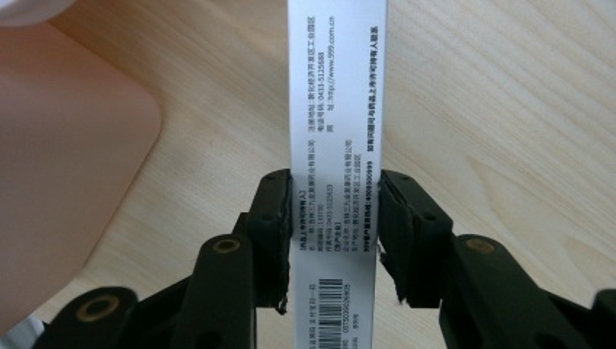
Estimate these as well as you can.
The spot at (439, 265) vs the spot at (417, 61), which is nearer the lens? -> the spot at (439, 265)
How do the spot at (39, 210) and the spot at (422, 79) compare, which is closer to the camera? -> the spot at (39, 210)
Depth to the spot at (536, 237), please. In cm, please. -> 20.3 centimetres
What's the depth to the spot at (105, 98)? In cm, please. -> 13.2 centimetres
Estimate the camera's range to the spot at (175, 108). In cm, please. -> 18.7 centimetres
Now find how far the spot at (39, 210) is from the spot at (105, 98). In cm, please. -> 5.0 centimetres
